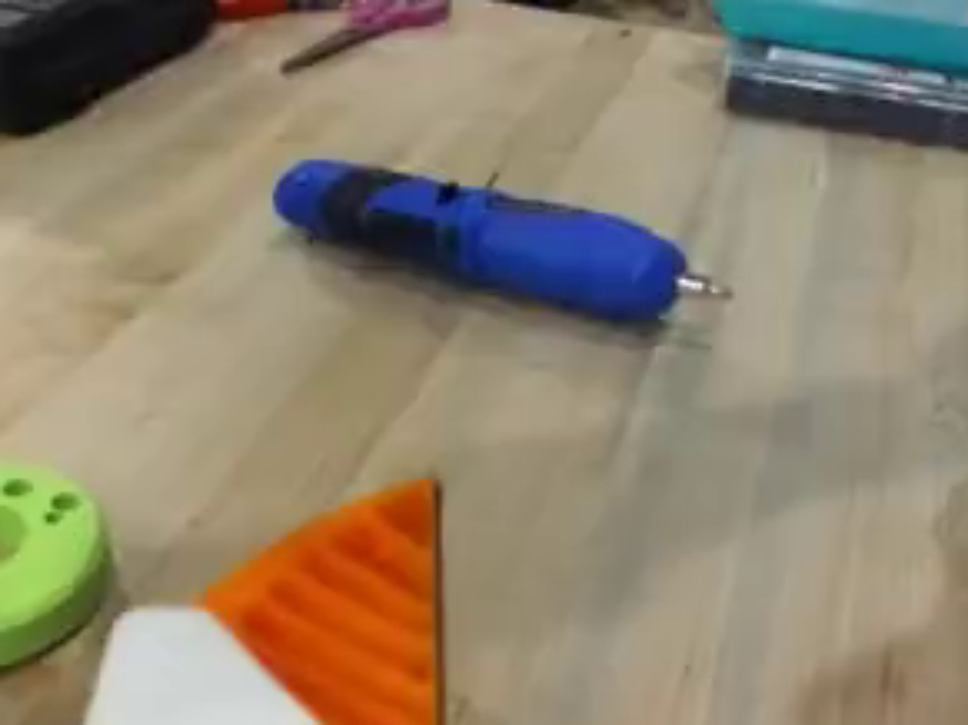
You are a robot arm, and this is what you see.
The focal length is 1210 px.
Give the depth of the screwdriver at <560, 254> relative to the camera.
~54.8cm
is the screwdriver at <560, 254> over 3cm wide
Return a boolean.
True
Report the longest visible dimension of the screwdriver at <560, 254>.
~22.8cm
